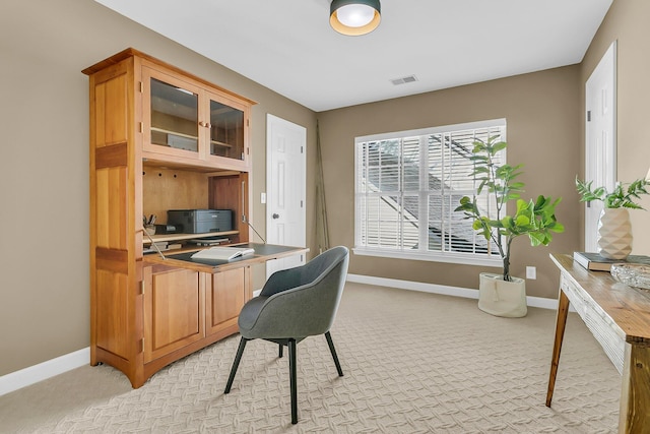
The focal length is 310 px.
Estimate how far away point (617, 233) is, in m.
1.368
